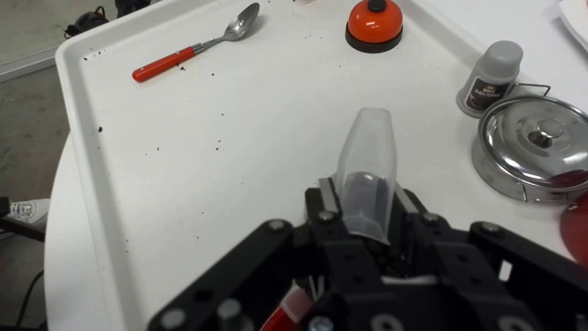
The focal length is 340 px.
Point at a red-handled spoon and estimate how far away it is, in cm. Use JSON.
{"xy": [170, 59], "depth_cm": 44.0}
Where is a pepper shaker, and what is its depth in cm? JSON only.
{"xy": [492, 75], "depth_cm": 31.2}
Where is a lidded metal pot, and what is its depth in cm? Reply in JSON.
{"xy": [532, 137], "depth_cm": 29.2}
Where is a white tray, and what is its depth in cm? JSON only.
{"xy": [160, 193], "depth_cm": 36.1}
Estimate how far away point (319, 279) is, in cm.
11.7
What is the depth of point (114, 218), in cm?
34.6
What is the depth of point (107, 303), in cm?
29.5
